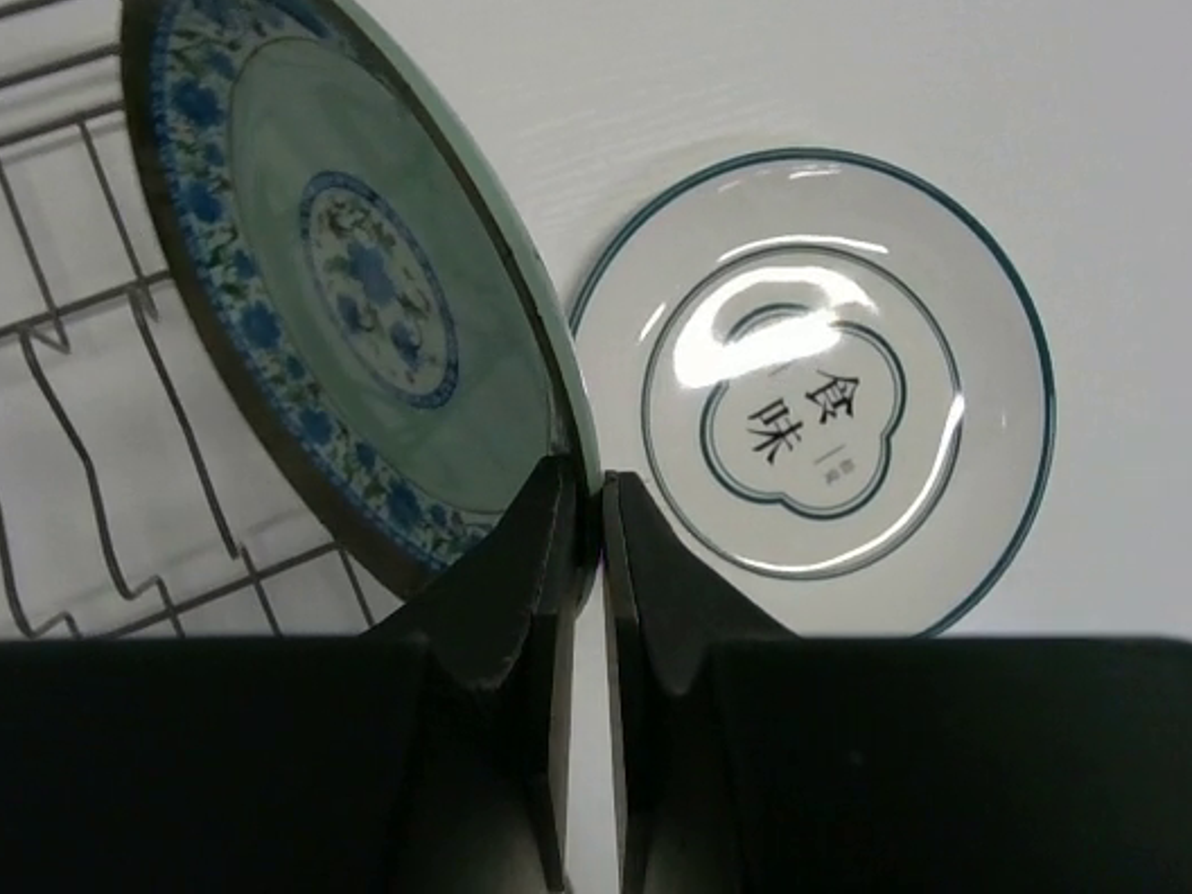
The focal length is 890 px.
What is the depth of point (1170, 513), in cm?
38.0
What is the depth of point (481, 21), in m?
0.345
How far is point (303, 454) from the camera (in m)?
0.220
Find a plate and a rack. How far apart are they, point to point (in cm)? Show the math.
Plate: pixel (816, 353), depth ≈ 35.7 cm
Rack: pixel (28, 114), depth ≈ 31.7 cm
Difference across the image ≈ 30.6 cm
Depth difference = 35.7 - 31.7 = 4.0 cm
Distance = √(difference across the image² + depth difference²) = √(30.6² + 4.0²) = 30.9 cm
